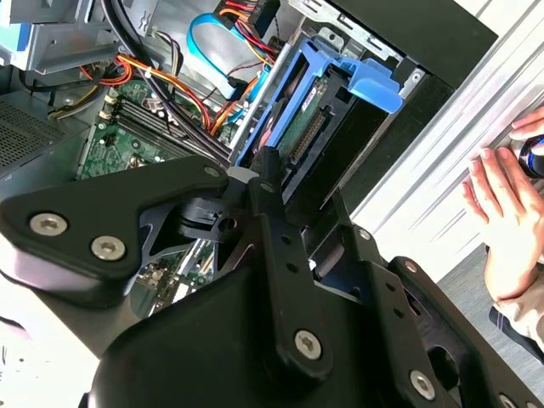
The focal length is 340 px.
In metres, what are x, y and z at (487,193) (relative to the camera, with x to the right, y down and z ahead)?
(0.256, -0.010, 0.395)

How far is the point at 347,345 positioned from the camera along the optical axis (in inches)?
3.01

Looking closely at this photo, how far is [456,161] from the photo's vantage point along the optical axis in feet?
1.35

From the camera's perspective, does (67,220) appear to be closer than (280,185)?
Yes

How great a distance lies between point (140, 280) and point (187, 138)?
212 mm

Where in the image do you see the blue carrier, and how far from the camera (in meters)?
(374, 83), 0.112 meters

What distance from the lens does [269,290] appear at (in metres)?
0.07

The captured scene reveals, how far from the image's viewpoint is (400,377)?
0.218 feet

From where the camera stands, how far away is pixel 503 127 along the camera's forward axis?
389 millimetres

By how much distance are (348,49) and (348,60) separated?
0.11 metres

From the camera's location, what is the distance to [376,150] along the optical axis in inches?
9.02

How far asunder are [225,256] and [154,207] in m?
0.03

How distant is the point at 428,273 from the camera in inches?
19.60

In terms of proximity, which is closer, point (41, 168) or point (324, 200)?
point (324, 200)

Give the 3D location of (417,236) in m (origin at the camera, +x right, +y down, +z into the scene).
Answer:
(0.205, 0.049, 0.469)

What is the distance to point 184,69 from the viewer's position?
372 mm

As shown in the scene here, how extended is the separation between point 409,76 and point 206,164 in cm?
16.2

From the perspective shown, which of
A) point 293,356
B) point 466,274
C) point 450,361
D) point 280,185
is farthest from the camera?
point 466,274
